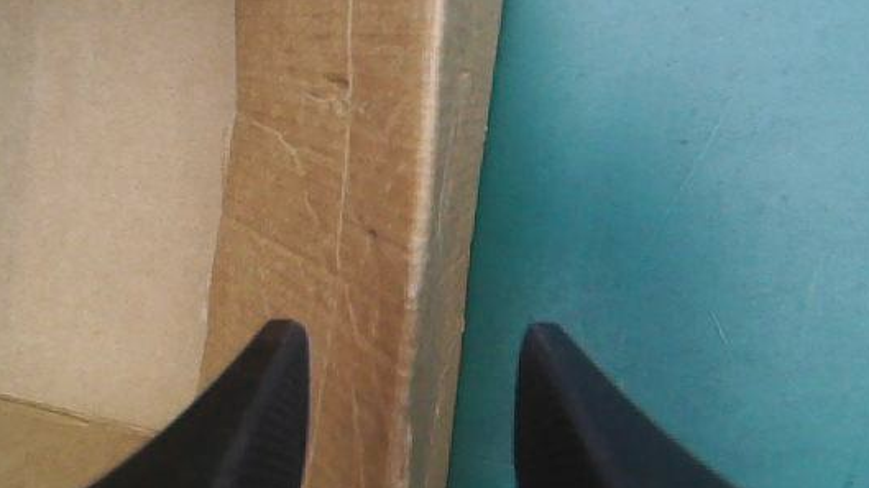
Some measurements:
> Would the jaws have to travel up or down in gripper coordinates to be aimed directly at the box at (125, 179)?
Down.
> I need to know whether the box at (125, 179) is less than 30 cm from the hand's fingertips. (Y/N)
Y.
